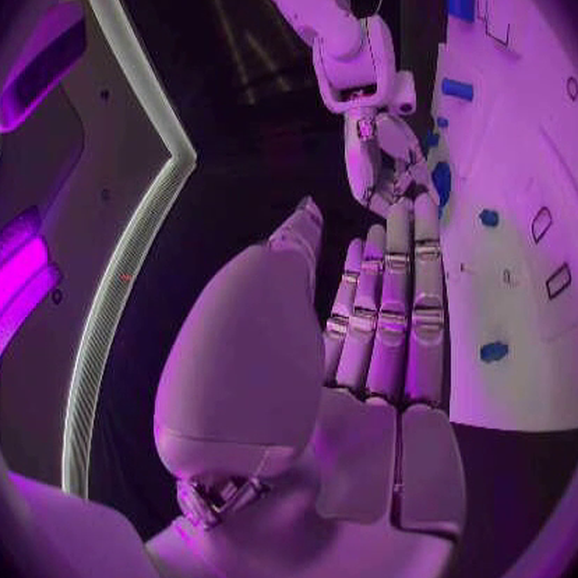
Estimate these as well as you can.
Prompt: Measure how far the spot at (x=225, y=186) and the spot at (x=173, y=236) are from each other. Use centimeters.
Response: The direct distance between the spot at (x=225, y=186) and the spot at (x=173, y=236) works out to 43.3 centimetres.

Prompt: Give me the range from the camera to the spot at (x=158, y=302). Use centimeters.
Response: Looking through the camera, the spot at (x=158, y=302) is about 96.5 centimetres away.

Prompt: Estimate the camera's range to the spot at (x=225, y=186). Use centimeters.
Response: Looking through the camera, the spot at (x=225, y=186) is about 109.8 centimetres away.

